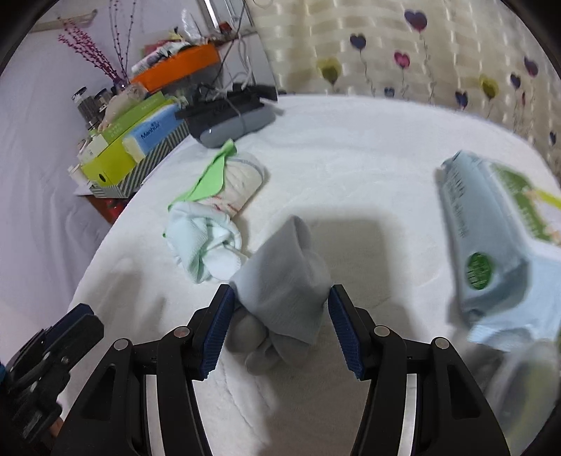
- Which is the more distant of the white bed near 351,147 and the dark headset near 228,119?
1) the dark headset 2) the white bed
- 1
- Give an estimate of the distance between the cream sock roll near 242,182 and the white bed near 351,147.
1) 6.9 cm 2) 3.3 cm 3) 14.2 cm
- 3
- Roughly how far is the point at 221,216 from the point at 355,314 in the actual scene?
1) 20.8 cm 2) 11.3 cm 3) 6.2 cm 4) 38.0 cm
- 2
- is the point at 242,406 nearer to camera compared to the cream sock roll near 242,182
1) No 2) Yes
- 2
